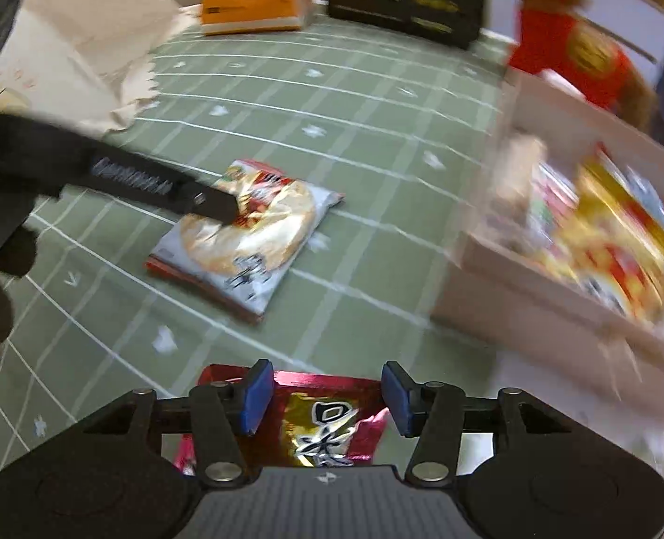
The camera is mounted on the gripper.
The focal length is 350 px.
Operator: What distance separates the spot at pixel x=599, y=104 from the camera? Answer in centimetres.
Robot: 26.1 cm, roughly.
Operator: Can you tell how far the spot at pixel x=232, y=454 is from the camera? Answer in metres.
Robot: About 0.060 m.
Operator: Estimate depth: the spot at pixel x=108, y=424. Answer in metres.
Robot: Depth: 0.066 m.
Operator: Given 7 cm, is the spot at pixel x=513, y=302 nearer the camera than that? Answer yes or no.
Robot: No
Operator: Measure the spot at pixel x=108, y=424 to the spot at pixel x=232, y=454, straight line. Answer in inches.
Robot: My estimate is 1.4 in.
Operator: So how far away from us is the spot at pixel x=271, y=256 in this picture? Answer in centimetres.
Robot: I'd estimate 19.4 cm.
